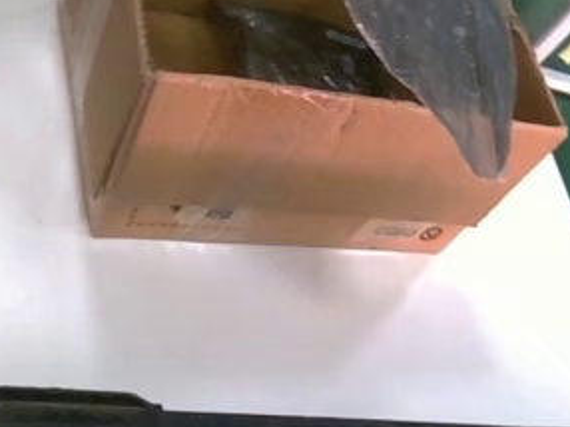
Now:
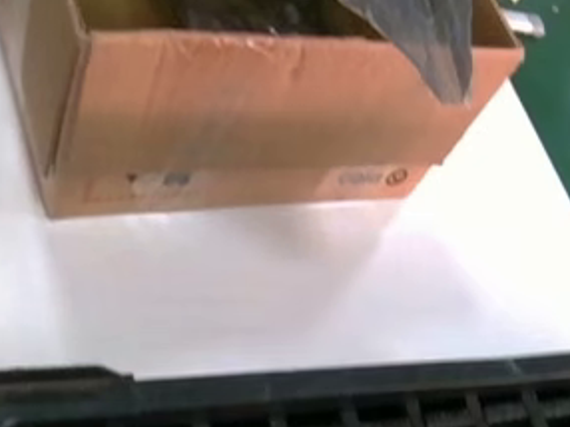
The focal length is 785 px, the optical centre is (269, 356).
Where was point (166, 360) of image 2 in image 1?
[188, 386]
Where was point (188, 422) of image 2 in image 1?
out of view
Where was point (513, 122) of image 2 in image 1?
[549, 190]
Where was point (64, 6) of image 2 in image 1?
[135, 44]
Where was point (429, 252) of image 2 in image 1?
[454, 309]
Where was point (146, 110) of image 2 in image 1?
[199, 148]
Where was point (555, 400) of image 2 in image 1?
out of view
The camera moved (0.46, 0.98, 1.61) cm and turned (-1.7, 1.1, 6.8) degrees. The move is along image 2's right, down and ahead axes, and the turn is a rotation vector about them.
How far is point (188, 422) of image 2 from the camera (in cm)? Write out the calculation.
Match in image 1: out of view, so can't triangulate
Depth ≈ 35.6 cm
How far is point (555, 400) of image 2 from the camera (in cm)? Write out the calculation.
Match in image 1: out of view, so can't triangulate
Depth ≈ 44.7 cm
